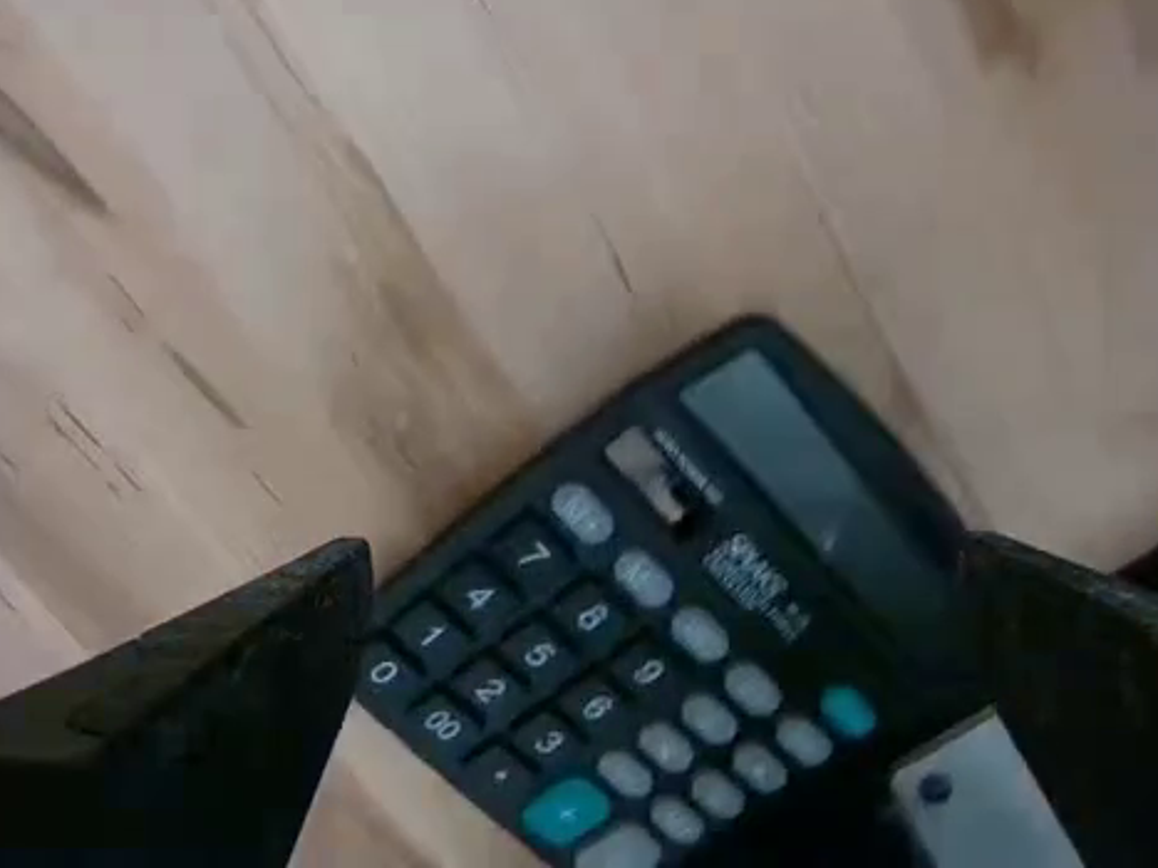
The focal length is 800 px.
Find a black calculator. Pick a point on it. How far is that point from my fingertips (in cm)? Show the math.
Where the fingertips would meet: pixel (661, 561), depth ≈ 10.9 cm
Black calculator: pixel (705, 646), depth ≈ 21.1 cm
Ahead = object depth - fingertip depth = 21.1 - 10.9 = 10.2 cm
Right of the fingertips ≈ 2.2 cm
Down from the fingertips ≈ 4.0 cm
Distance = √(ahead² + right² + down²) = √(10.2² + 2.2² + 4.0²) = 11.2 cm
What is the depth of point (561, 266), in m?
0.199
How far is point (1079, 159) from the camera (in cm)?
20.5
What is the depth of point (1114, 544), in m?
0.237
